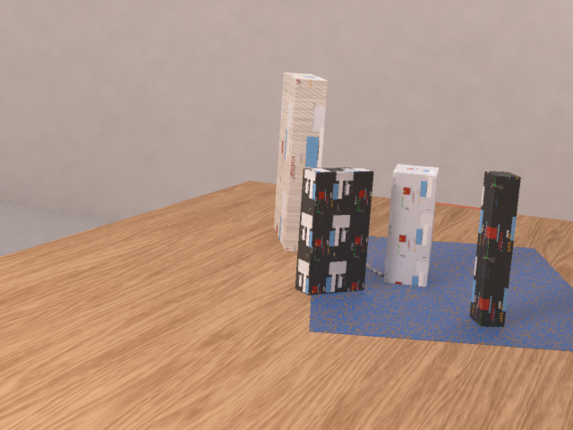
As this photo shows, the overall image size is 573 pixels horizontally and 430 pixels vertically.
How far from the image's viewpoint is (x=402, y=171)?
1.446 meters

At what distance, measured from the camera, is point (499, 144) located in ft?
15.338

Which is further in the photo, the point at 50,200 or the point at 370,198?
the point at 50,200

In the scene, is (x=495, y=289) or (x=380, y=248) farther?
(x=380, y=248)

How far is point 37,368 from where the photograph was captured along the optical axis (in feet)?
3.353

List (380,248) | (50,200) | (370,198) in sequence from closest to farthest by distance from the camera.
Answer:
(370,198) → (380,248) → (50,200)

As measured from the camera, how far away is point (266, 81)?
522.9 centimetres

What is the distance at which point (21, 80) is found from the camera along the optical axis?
6.047 metres

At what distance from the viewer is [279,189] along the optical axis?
1750mm

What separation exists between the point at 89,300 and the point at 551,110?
3.639 metres

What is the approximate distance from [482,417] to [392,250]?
511 mm

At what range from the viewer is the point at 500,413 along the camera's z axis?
983mm

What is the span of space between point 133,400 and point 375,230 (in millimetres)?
978

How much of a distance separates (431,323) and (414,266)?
0.637ft

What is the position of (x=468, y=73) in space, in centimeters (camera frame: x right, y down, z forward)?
(88.8, -68.7, 469.8)

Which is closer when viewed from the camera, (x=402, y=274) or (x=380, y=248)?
(x=402, y=274)

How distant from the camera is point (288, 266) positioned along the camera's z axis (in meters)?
1.535

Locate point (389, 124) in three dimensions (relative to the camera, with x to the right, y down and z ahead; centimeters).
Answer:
(52.9, -46.0, 492.7)

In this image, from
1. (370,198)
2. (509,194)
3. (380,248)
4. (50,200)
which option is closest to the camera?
(509,194)

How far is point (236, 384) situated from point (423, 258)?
0.521 meters

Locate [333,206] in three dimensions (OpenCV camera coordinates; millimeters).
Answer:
(66, -12, 1361)

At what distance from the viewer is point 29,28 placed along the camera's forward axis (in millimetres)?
5956

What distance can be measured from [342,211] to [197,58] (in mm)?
4178
